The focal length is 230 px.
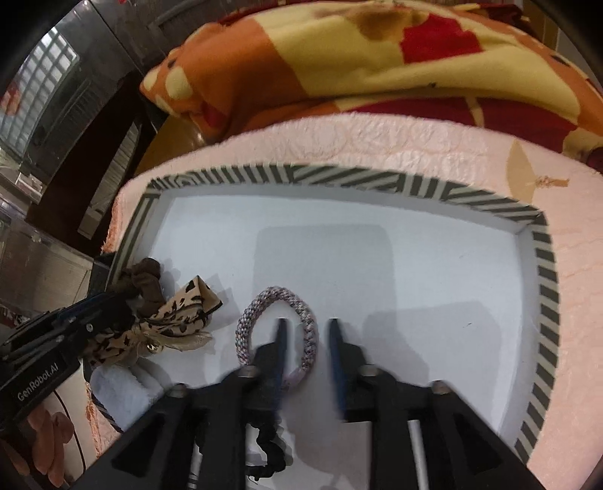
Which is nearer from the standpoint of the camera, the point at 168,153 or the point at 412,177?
the point at 412,177

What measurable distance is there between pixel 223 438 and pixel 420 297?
0.12m

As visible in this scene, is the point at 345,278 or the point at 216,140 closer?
the point at 345,278

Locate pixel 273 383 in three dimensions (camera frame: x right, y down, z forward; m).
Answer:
(-0.011, 0.042, 0.076)

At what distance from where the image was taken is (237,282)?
0.16 metres

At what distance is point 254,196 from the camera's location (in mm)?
175

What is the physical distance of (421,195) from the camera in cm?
12.7

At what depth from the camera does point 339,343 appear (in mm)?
99

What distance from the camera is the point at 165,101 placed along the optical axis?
144 mm

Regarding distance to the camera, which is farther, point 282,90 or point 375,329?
point 282,90

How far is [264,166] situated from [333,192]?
49mm

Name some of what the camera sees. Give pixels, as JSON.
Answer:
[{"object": "thin black hair tie", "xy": [269, 449]}, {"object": "braided grey-pink hair tie", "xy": [260, 305]}]

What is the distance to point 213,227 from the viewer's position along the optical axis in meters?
0.18

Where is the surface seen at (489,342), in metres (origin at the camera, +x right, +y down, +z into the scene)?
(0.116, 0.047, 0.105)

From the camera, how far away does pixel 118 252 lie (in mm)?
156

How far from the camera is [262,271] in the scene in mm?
155

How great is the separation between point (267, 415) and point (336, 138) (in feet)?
0.56

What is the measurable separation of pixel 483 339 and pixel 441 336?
0.03 meters
